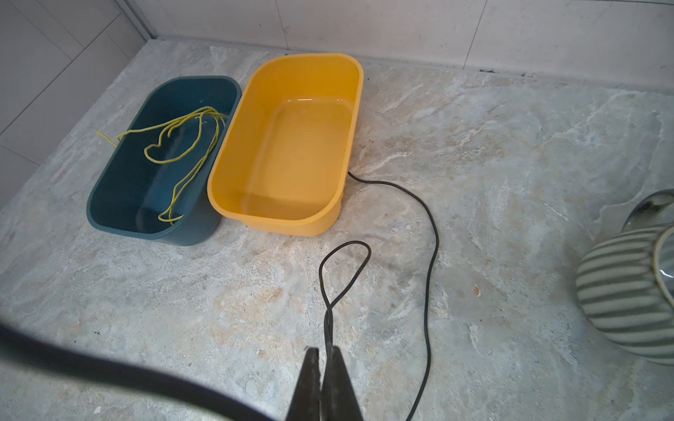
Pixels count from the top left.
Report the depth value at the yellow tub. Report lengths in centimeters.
24.2
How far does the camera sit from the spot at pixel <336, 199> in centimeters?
24.1
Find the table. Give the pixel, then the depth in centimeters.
<474, 146>, 31.0 cm
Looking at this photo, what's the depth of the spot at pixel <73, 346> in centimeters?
30.8
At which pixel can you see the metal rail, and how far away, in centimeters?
not in the image
